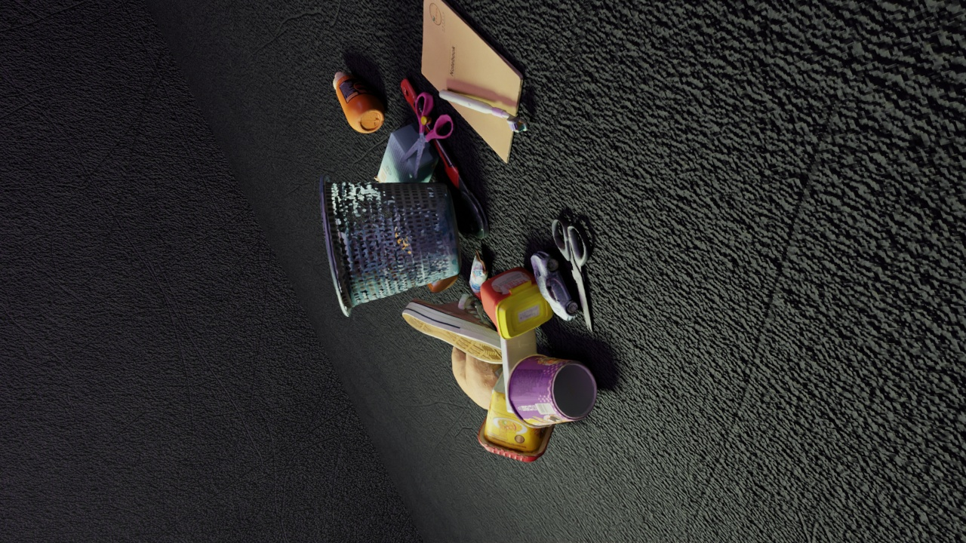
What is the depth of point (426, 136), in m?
1.036
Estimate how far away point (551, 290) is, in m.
0.927
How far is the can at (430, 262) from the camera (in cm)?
127.7
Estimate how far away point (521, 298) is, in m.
0.964
